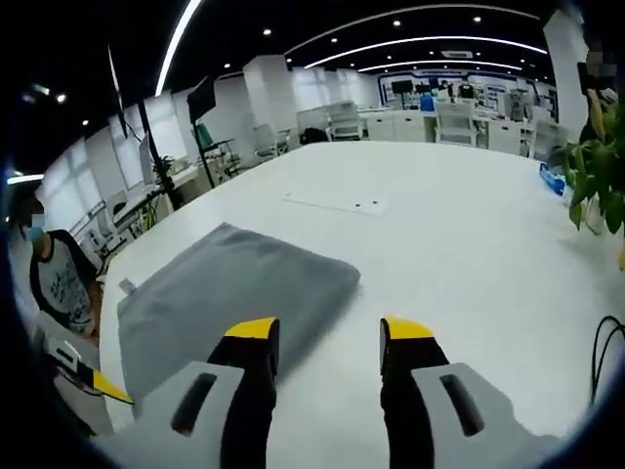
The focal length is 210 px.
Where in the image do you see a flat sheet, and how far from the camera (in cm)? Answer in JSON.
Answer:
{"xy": [332, 203], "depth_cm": 41.7}

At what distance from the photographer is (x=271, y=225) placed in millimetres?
395

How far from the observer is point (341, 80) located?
5.505 meters

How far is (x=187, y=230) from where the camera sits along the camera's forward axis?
485 mm

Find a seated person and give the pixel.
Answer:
(61,283)

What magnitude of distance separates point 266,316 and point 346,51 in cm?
599.0

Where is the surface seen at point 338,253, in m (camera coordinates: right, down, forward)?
(0.021, 0.034, 0.284)

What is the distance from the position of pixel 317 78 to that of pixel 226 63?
2.894 m

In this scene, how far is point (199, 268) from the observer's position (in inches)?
12.56

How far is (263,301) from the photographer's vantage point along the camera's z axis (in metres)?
0.236

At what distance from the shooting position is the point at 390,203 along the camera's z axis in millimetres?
370

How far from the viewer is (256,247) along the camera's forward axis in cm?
33.9

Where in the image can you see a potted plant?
(598,171)

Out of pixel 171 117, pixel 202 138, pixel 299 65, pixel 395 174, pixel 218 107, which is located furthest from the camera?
pixel 299 65

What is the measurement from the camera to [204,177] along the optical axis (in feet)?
6.639

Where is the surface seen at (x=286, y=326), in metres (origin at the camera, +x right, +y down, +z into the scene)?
(-0.038, 0.104, 0.199)

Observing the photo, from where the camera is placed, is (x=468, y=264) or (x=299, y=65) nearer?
(x=468, y=264)

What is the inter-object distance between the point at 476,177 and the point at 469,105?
2.100 m

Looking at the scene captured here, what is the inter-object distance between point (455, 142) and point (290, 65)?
4.983 meters

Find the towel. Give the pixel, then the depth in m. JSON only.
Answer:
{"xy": [234, 293], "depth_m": 0.254}

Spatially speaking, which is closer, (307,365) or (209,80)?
(307,365)
